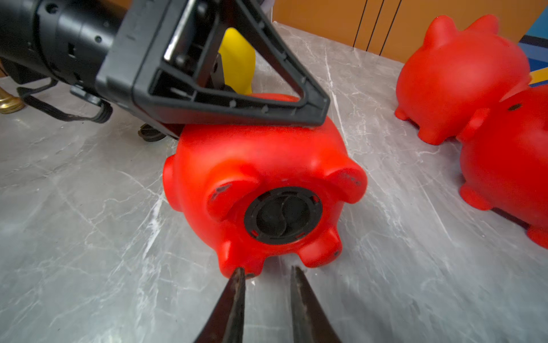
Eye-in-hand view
**Question:** The red piggy bank located at (261,185) closer than 60 mm to the fingertips? Format: JSON
**Answer:** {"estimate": true}

